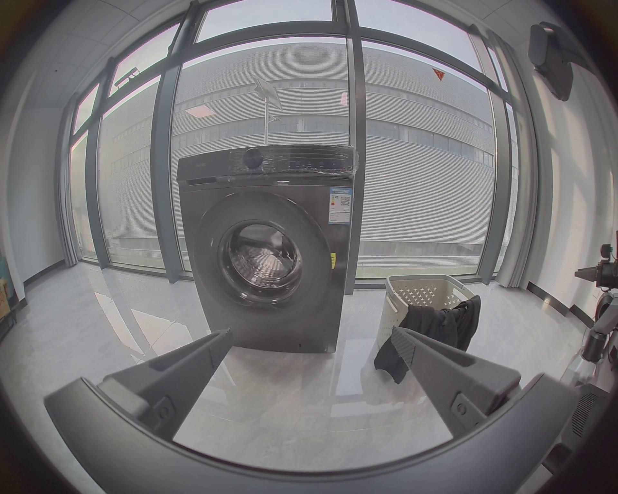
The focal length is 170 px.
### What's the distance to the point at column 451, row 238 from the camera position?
118.3 centimeters

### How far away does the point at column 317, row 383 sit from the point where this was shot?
55.2 centimeters

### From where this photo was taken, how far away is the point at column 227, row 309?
61.6 centimeters

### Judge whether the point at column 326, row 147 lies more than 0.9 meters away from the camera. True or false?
False

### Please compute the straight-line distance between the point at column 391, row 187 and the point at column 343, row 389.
121.5 centimeters

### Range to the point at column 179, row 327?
76.0 centimeters

